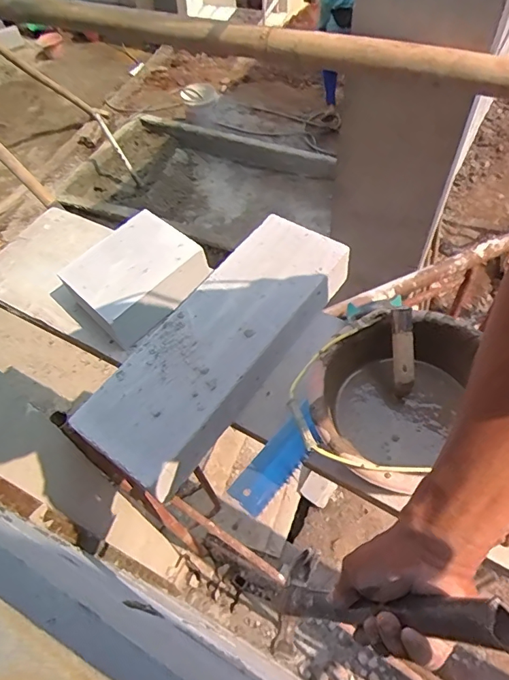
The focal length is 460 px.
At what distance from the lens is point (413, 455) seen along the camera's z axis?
2.199ft

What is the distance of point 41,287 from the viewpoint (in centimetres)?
99.9

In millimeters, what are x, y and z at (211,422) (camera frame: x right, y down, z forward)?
(-69, 134, 756)

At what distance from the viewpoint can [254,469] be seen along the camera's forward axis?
0.779 meters

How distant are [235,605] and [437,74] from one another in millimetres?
1944

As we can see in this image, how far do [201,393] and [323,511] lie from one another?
5.231 feet

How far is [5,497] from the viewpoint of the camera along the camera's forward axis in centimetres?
72.5

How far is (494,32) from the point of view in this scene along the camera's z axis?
0.854 metres

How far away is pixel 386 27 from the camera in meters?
0.931

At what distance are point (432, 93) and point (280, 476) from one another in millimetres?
816

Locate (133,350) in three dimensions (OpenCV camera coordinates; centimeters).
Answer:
(-24.2, 2.1, 92.2)

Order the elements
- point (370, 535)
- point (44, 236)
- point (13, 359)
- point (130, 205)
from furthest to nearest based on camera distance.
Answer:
point (130, 205), point (13, 359), point (370, 535), point (44, 236)

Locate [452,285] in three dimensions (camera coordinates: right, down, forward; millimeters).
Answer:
(480, -131, 1125)

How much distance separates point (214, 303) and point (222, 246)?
79.30 inches

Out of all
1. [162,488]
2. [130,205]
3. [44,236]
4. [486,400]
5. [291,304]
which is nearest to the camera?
[486,400]

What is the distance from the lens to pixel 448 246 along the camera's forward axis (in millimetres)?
2702

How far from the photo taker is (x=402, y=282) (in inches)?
40.47

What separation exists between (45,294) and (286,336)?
0.531 metres

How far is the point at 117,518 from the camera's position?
3.897 ft

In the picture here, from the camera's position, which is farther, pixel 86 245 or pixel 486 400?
pixel 86 245

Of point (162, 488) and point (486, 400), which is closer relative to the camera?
point (486, 400)

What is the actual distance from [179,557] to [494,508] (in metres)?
1.684

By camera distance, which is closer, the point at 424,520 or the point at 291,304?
the point at 424,520
